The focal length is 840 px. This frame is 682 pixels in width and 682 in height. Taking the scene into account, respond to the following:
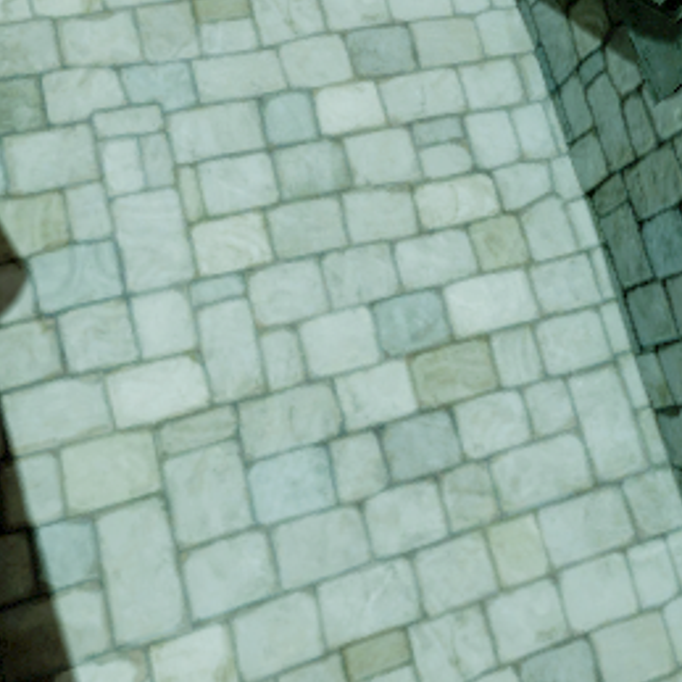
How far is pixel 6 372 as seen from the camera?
14.6 ft

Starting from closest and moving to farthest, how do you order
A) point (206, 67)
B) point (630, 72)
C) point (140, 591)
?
point (630, 72)
point (140, 591)
point (206, 67)

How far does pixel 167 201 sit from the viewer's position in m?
4.66

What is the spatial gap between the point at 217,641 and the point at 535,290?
8.14 feet

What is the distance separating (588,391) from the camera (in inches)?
193

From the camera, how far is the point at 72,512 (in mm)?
4420

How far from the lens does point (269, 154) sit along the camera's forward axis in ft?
15.7

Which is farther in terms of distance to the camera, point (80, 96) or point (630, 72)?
point (80, 96)

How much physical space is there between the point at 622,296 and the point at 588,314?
235mm

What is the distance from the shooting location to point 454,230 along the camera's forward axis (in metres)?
4.90

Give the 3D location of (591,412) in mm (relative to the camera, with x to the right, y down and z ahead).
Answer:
(1455, 377, 4900)

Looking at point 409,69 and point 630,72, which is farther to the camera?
point 409,69

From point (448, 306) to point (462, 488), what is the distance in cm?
99

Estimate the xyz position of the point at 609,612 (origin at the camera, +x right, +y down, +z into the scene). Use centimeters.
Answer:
(147, 141, 477)

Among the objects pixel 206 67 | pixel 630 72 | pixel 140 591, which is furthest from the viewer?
pixel 206 67

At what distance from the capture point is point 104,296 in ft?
15.0

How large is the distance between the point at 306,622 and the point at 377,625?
0.36 m

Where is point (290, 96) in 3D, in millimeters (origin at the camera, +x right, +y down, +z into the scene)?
(-291, -1467, 4849)

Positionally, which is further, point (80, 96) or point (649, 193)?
point (80, 96)

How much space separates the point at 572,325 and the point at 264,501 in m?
2.00

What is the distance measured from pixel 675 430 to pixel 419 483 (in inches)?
56.7

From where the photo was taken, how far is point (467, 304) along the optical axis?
4864 millimetres

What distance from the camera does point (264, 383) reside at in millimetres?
4637
